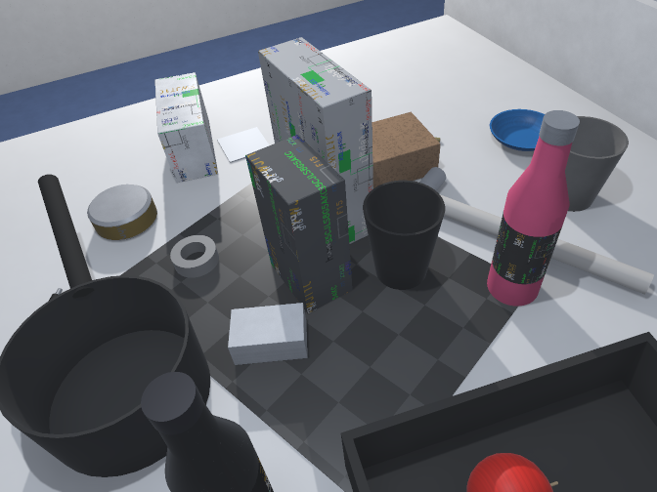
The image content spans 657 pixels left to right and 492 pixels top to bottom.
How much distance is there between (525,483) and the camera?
388 mm

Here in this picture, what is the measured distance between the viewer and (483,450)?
1.567ft

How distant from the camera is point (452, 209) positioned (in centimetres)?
67.7

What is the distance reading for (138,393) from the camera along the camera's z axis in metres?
0.55

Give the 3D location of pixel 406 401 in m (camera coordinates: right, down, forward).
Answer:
(0.079, 0.158, 0.520)

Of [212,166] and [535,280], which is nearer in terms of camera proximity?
[535,280]

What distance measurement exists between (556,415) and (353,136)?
1.154ft

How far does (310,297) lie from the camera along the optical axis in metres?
0.59

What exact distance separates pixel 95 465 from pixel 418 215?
0.42 m

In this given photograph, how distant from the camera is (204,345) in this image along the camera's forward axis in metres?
0.59

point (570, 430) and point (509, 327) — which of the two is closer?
point (570, 430)

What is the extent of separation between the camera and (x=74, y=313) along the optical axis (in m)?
0.55

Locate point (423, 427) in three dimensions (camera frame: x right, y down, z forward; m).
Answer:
(0.083, 0.158, 0.449)

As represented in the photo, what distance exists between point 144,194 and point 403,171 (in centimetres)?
36.3

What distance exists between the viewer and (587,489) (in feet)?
1.47

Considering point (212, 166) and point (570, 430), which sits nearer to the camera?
point (570, 430)

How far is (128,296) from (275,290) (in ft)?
0.54
